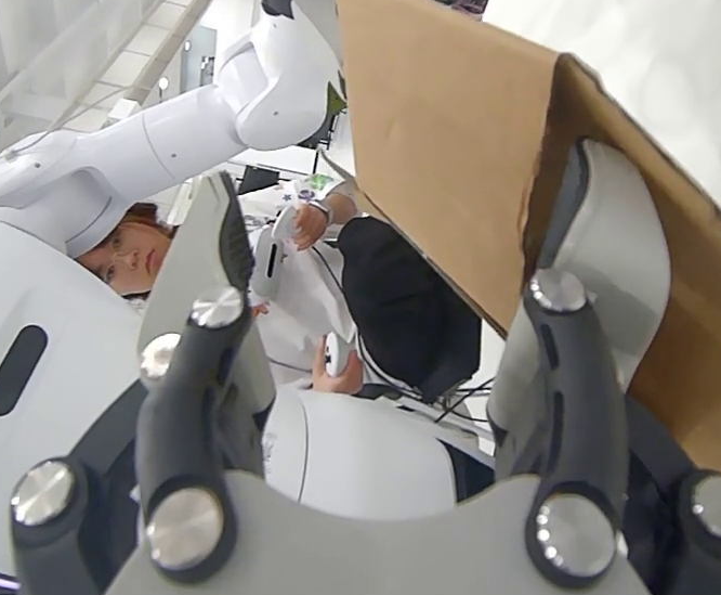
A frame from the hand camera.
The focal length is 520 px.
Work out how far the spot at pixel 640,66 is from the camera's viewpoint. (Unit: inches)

12.3 inches

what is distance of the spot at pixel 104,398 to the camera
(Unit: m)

0.448 metres

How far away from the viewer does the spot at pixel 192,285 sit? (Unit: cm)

10.0 centimetres

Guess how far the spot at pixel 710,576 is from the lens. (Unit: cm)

6.7 centimetres

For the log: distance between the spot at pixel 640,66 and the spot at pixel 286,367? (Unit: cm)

86.6 centimetres

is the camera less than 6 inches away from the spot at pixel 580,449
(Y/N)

Y

